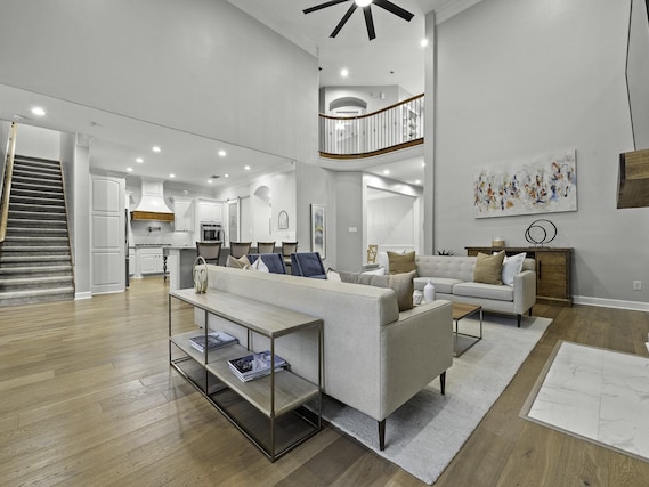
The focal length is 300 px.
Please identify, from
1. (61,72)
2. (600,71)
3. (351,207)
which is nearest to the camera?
(61,72)

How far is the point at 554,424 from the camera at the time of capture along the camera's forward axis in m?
1.69

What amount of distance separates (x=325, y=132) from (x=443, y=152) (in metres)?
3.31

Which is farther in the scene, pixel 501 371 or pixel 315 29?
pixel 315 29

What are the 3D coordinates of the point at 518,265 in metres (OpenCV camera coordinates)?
(2.33, 0.26, 3.75)

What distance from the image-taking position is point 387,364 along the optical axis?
4.67 feet

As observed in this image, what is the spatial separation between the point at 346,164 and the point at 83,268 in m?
6.14

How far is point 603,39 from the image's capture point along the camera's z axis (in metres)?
4.51

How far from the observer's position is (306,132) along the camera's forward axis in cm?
730

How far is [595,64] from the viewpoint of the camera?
4.58 m

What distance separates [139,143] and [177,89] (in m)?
1.35

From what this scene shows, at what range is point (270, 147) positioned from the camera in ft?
21.3

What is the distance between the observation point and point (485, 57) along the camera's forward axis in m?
5.58

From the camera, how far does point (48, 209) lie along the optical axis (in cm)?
592

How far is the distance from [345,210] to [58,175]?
262 inches

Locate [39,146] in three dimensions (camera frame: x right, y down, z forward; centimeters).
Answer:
(-653, -222, 667)

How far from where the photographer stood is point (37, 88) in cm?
359

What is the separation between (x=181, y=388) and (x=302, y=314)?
1103 mm

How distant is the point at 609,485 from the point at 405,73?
31.4 feet

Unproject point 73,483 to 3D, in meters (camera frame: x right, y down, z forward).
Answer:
(-1.05, 1.00, 1.23)

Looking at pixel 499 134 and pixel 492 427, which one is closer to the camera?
pixel 492 427

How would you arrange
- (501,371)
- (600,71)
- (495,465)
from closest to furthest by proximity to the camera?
(495,465) → (501,371) → (600,71)
